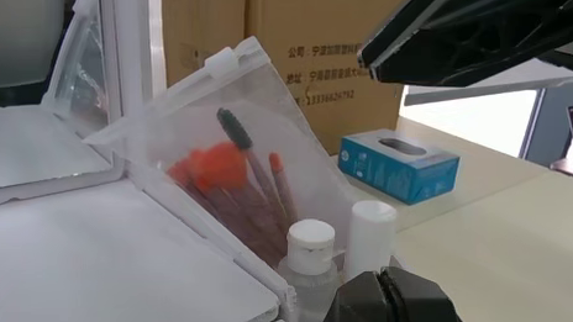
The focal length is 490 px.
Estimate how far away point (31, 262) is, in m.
0.188
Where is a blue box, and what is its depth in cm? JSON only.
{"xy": [415, 173], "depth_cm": 52.8}
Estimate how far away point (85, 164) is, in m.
0.230
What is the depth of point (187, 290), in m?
0.185
